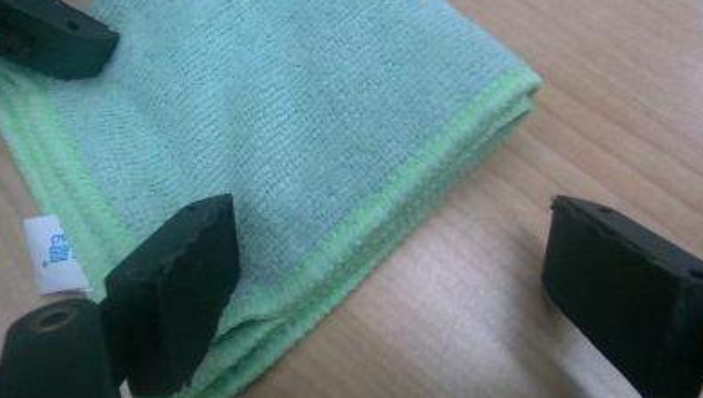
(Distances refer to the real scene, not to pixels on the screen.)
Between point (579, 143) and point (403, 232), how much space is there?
61mm

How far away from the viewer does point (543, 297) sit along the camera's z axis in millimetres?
99

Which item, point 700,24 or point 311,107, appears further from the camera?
point 700,24

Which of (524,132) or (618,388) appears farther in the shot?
(524,132)

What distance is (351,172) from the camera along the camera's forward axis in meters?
0.088

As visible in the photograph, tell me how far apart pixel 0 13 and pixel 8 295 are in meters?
0.075

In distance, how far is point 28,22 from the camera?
0.348ft

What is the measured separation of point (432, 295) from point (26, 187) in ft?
0.398

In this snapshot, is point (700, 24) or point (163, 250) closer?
point (163, 250)

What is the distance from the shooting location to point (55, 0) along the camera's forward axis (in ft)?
0.375

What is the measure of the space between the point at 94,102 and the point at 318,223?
85mm

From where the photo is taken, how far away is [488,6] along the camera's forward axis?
0.142 meters

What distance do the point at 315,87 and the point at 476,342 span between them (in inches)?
2.86

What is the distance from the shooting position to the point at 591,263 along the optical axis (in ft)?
0.240

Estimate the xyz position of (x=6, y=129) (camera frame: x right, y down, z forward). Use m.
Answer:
(-0.107, -0.022, 0.123)

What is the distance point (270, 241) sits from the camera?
8.7cm

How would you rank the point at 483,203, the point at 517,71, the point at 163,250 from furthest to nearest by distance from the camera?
the point at 483,203 → the point at 517,71 → the point at 163,250

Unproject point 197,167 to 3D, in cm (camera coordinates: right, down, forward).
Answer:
(-3.7, -0.8, 9.6)

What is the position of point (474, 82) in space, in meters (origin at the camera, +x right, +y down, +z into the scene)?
(0.029, -0.028, 0.092)

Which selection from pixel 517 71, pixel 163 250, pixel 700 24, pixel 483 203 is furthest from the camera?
pixel 700 24

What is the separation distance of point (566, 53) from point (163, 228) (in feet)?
0.441

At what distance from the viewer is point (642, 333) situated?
63mm

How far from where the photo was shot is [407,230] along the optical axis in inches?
4.21
